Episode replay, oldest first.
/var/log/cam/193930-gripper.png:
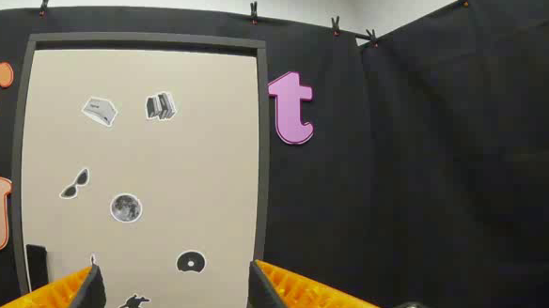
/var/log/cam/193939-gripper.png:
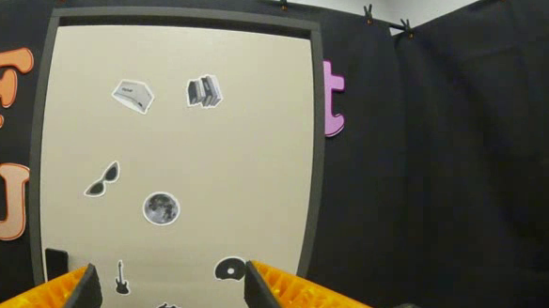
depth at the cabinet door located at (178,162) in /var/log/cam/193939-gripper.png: 34.0 cm
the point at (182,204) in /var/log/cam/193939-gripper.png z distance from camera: 34.5 cm
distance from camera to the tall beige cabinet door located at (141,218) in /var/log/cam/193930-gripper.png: 39.5 cm
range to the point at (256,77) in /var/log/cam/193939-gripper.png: 36.5 cm
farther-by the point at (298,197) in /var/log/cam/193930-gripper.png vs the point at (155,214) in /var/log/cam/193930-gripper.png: 66.4 cm
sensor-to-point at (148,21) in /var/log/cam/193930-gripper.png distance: 93.5 cm
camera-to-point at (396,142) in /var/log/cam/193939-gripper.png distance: 101.7 cm
